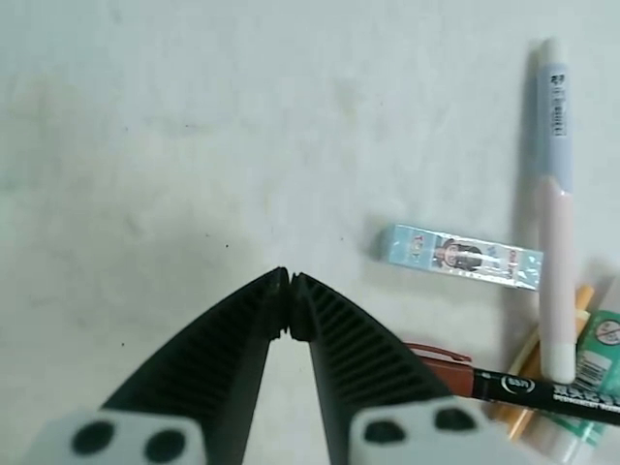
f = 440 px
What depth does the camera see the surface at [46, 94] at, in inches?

approx. 7 inches

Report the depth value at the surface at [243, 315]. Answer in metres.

approx. 0.11 metres

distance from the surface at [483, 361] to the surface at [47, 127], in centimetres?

approx. 20 centimetres

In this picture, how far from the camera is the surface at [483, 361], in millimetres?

approx. 179 millimetres

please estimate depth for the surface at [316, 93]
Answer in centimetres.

approx. 19 centimetres

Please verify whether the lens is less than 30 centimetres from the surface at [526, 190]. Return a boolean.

true

